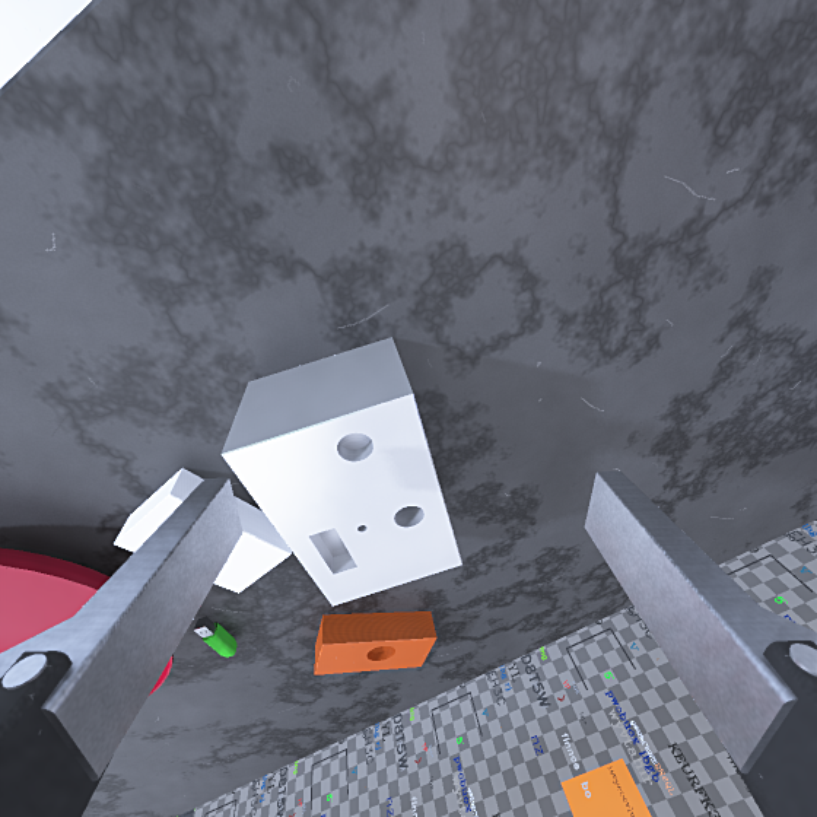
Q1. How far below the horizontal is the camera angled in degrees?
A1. 56°

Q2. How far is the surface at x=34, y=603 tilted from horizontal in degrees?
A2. 0°

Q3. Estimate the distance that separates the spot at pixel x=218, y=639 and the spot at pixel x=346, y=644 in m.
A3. 0.089 m

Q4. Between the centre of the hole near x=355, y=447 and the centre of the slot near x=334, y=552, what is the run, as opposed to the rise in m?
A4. 0.059 m

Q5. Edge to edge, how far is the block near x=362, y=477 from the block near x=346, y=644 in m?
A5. 0.101 m

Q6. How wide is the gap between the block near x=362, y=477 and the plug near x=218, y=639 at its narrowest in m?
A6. 0.117 m

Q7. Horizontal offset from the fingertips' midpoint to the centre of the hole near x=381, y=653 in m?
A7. 0.234 m

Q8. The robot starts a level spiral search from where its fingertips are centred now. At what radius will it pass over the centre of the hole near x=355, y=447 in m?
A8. 0.016 m

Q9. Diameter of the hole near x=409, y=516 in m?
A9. 0.013 m

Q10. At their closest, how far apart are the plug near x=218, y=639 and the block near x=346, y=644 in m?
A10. 0.059 m

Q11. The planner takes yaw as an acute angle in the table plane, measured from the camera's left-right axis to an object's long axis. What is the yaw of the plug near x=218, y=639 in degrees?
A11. 77°

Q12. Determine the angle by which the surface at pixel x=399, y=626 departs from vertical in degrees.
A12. 0°

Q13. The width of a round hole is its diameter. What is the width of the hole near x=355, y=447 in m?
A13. 0.013 m

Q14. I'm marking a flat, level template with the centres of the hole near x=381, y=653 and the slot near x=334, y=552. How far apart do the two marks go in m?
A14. 0.172 m

